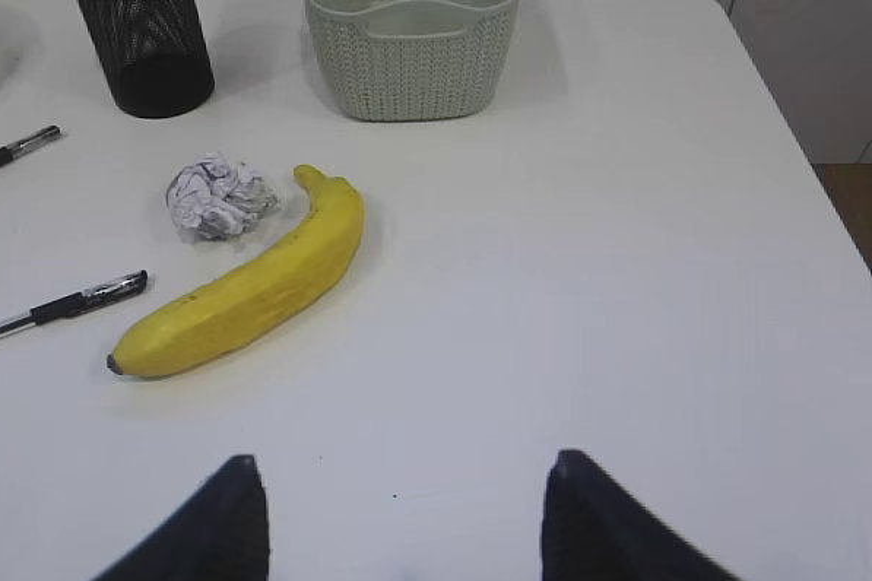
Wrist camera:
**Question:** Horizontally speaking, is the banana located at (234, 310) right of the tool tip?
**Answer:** No.

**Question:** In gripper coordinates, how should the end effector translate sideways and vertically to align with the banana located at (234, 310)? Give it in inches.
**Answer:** Move the gripper 3.4 in to the left and 3.2 in down.

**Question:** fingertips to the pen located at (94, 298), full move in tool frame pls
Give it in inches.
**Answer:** Using the gripper's own axes, the move from the fingertips to the pen located at (94, 298) is 7.0 in to the left, 3.6 in down and 11.9 in forward.

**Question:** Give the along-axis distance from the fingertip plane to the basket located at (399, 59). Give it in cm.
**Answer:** 42.5 cm more.

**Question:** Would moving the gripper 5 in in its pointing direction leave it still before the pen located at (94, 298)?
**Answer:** Yes.

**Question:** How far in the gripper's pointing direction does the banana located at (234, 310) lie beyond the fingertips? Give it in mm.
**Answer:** Approx. 262 mm.

